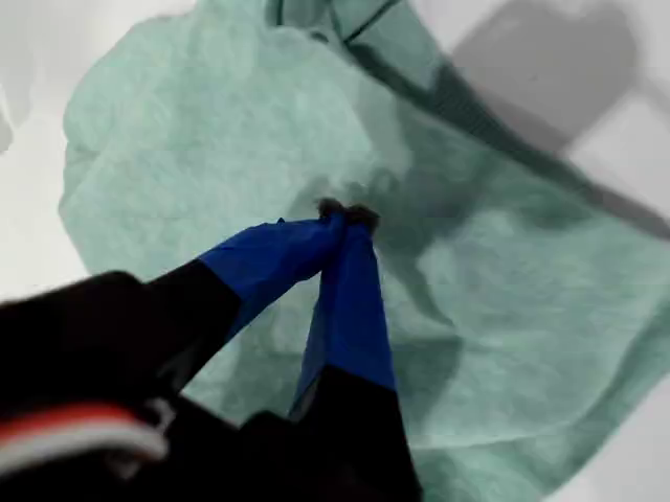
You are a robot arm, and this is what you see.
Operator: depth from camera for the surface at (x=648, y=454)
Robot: 178 millimetres, roughly.
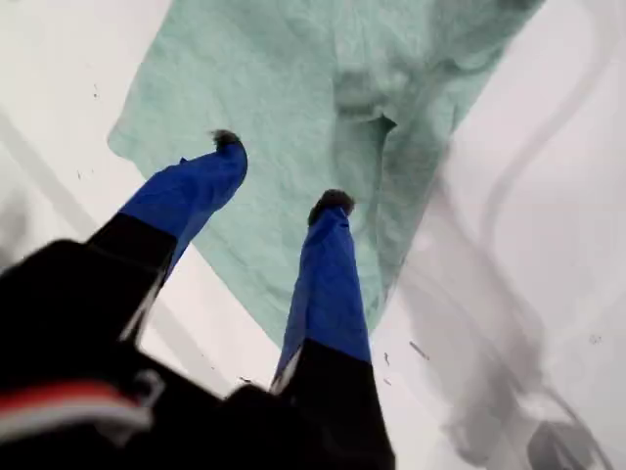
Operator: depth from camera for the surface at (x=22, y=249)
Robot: 504 millimetres, roughly.
